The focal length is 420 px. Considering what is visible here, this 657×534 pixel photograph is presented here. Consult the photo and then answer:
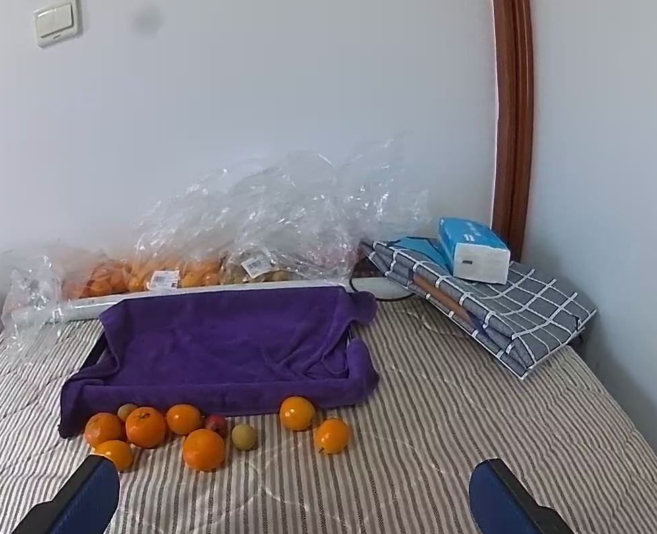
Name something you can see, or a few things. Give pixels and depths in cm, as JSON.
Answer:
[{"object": "purple towel", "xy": [218, 348], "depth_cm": 49.8}, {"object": "small red fruit", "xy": [216, 423], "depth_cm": 37.0}, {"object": "checked cloth", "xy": [508, 304], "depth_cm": 55.7}, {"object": "tissue pack", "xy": [475, 250], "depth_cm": 58.2}]

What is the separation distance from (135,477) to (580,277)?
68.8 centimetres

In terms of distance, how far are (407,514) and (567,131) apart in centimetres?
62.4

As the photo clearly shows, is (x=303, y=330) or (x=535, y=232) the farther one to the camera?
(x=535, y=232)

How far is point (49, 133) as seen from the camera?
0.61 metres

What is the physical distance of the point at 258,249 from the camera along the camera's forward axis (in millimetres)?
651

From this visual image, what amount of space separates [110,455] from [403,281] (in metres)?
0.44

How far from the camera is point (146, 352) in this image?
50.0cm

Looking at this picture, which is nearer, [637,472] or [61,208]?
[637,472]

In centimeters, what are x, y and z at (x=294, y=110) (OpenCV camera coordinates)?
(-5.3, -27.0, 67.7)

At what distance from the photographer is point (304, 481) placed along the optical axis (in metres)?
0.33

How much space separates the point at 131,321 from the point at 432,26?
70.5 centimetres

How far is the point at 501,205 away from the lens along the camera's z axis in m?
0.78

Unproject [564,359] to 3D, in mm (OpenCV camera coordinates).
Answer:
(317, 108, 480)

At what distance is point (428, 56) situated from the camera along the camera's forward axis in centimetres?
67.1

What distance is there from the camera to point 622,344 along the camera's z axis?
0.50m

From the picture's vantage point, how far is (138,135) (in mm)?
646

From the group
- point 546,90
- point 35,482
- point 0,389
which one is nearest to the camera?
point 35,482
